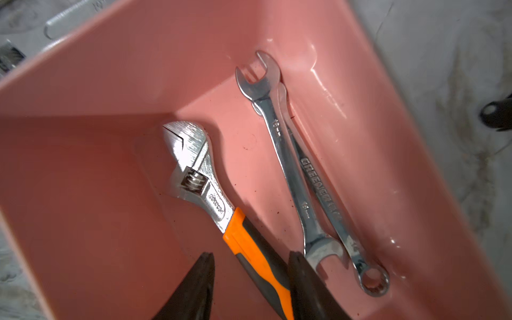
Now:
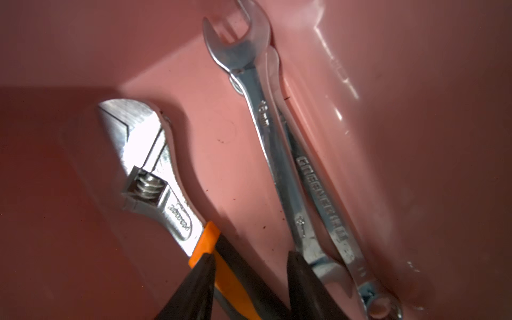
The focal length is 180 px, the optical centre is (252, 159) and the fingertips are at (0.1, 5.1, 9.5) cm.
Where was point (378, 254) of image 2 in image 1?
[367, 233]
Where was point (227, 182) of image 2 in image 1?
[249, 178]
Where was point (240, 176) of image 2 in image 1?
[259, 174]
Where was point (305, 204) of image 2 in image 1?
[308, 194]
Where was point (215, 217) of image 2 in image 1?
[241, 204]
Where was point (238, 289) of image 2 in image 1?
[259, 257]
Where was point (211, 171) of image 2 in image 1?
[238, 171]
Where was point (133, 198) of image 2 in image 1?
[184, 189]
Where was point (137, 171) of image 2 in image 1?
[188, 170]
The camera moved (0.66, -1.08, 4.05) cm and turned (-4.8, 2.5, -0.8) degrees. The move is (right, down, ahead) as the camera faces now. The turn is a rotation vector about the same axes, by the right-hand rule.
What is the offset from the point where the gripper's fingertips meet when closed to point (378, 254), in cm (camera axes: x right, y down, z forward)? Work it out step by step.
In image 1: (367, 233)
Lens distortion: small
With the camera's turn undone = (367, 233) rotated by (4.8, -2.5, 0.8) degrees = (352, 216)
Disparity in y = 216 - 254 = -38 px
Pixels from centre = 216 - 159 = 57 px
Depth = (focal length * move down - pixels from centre * move ahead) / disparity = (180 * (-1.08) - 57 * 4.05) / (-38) = (-194.4 - 230.85) / (-38) = -425.25 / (-38) = 11.2 cm
Right of the camera ~ 7.9 cm
Down from the camera ~ 5.6 cm
From the fingertips = (right, down, depth) - fingertips = (7.9, 5.6, 11.2) - (0.1, 5.1, 9.5) = (7.8, 0.5, 1.7) cm
If I closed now, would that point be between the fingertips? no
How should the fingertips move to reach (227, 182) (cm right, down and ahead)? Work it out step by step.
In image 1: (249, 178)
Lens distortion: small
With the camera's turn undone = (249, 178) rotated by (4.8, -2.5, 0.8) degrees = (241, 163)
Disparity in y = 163 - 182 = -19 px
Pixels from centre = 163 - 159 = 4 px
Depth = (focal length * move down - pixels from centre * move ahead) / disparity = (180 * (-1.08) - 4 * 4.05) / (-19) = (-194.4 - 16.2) / (-19) = -210.6 / (-19) = 11.1 cm
Right of the camera = (x - centre x) * depth / focal length = (227 - 252) * 11.1 / 180 = -1.5 cm
Down from the camera = (y - centre y) * depth / focal length = (182 - 159) * 11.1 / 180 = 1.4 cm
From the fingertips = (right, down, depth) - fingertips = (-1.5, 1.4, 11.1) - (0.1, 5.1, 9.5) = (-1.6, -3.7, 1.6) cm
If I closed now, would that point be between the fingertips? no
